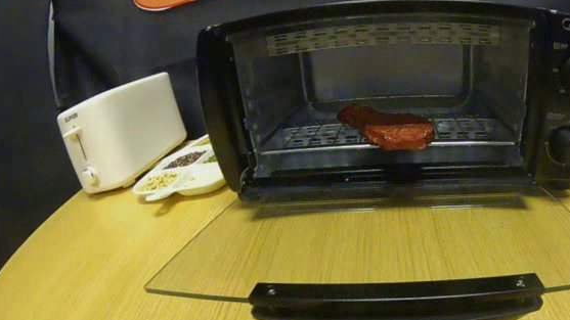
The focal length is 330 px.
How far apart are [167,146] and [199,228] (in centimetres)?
29.7

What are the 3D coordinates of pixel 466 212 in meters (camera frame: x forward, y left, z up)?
(0.224, -0.141, -0.044)

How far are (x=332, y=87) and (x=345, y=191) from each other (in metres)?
0.25

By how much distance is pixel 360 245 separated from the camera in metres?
0.22

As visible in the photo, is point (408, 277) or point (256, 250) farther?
point (256, 250)

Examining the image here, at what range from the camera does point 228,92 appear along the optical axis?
0.27m

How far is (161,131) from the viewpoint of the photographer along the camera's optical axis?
0.54 metres

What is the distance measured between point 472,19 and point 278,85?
222mm

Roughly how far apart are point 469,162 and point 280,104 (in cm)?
22.0

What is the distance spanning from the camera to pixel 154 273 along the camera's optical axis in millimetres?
244

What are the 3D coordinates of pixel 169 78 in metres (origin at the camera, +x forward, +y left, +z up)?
(0.581, 0.230, 0.179)

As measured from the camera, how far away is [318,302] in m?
0.12

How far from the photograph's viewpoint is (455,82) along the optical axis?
1.273ft

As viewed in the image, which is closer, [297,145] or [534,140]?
[534,140]

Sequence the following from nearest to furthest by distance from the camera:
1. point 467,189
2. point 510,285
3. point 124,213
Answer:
1. point 510,285
2. point 467,189
3. point 124,213

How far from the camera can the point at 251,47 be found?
0.28 metres

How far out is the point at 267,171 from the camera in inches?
11.59

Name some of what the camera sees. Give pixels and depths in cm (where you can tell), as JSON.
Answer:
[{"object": "white toaster", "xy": [121, 131]}, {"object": "glass door", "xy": [385, 243]}, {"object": "black electric oven", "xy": [405, 95], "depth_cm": 42.1}, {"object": "small divided dish", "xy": [182, 172], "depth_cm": 41.9}]
